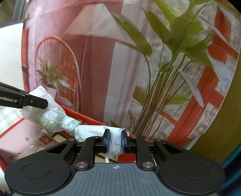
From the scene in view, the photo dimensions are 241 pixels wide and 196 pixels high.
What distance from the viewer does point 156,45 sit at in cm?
27.9

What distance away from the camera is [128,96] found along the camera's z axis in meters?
0.404

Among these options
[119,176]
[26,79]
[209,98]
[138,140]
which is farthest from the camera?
[26,79]

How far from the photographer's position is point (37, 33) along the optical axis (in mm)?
434

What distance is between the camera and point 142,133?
0.463 m

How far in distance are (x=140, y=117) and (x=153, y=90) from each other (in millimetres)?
127

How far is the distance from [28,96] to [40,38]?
1.777 feet

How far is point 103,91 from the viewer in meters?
0.422

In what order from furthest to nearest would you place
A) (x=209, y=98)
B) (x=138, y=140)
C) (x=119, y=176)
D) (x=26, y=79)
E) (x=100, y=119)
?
(x=26, y=79), (x=100, y=119), (x=209, y=98), (x=138, y=140), (x=119, y=176)

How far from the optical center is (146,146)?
79mm

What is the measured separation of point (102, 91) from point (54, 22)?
0.411m

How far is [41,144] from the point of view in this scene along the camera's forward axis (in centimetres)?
22.6

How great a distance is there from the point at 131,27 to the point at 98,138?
0.321 metres

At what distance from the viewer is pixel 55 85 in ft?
1.590

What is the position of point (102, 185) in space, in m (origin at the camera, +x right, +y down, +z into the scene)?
(-0.006, 0.037, 0.042)

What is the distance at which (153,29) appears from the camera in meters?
0.257

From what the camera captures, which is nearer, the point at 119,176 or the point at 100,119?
the point at 119,176

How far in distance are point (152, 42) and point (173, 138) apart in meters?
0.348

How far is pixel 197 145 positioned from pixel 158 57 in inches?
14.62

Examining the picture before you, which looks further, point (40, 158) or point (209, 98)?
point (209, 98)

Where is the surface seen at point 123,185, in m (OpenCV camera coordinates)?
(0.004, 0.037, 0.043)

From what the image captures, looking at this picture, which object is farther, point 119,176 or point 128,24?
point 128,24

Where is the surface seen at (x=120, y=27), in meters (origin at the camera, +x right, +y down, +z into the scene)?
(0.016, -0.236, 0.283)
